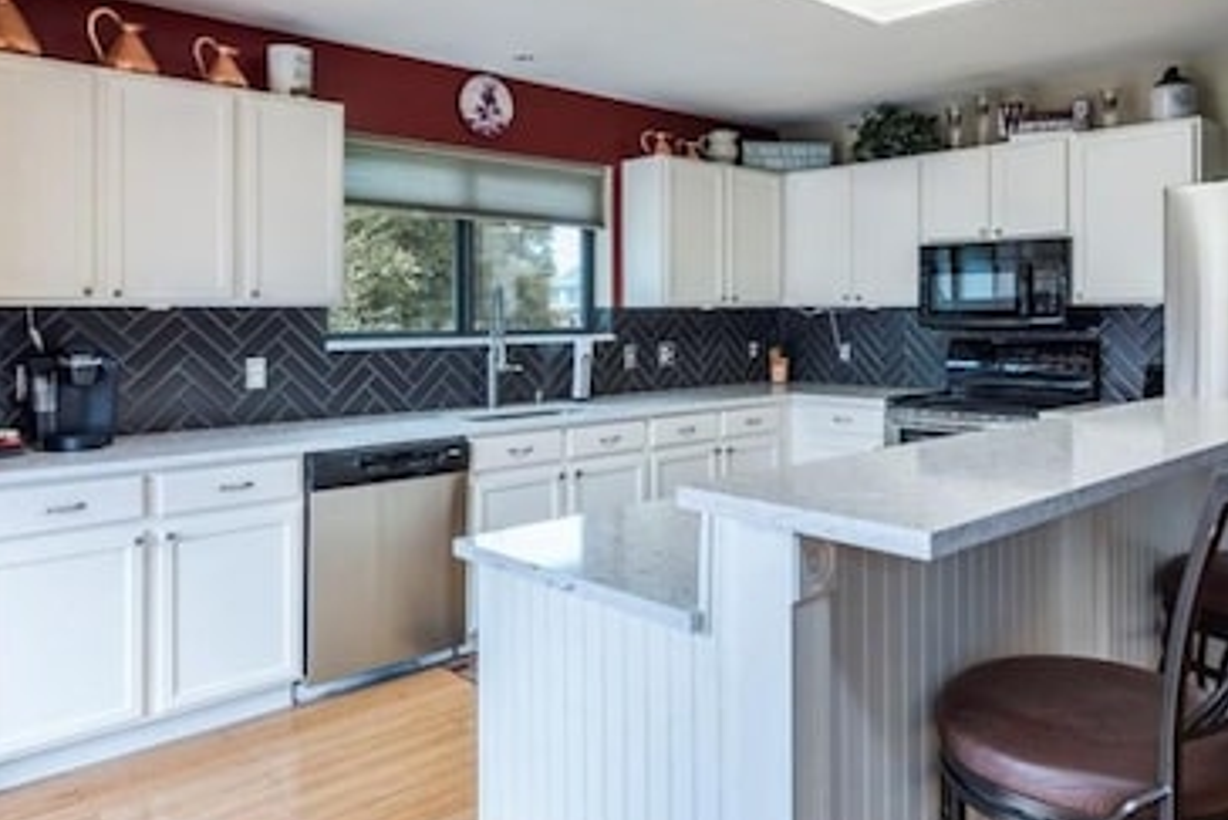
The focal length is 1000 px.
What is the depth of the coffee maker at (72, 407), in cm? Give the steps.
Edges: (72, 351), (72, 451)
Actual size ≈ 31.9 cm
Apparent size = 451 − 351 = 100 px
Depth = focal length × actual size / apparent size = 1000 × 31.9 / 100 = 319.0 cm
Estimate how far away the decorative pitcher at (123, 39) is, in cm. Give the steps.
Edges: (89, 12), (160, 73)
Actual size ≈ 31.5 cm
Apparent size = √((160 − 89)² + (73 − 12)²) = 94 px
Depth = focal length × actual size / apparent size = 1000 × 31.5 / 94 = 335.1 cm
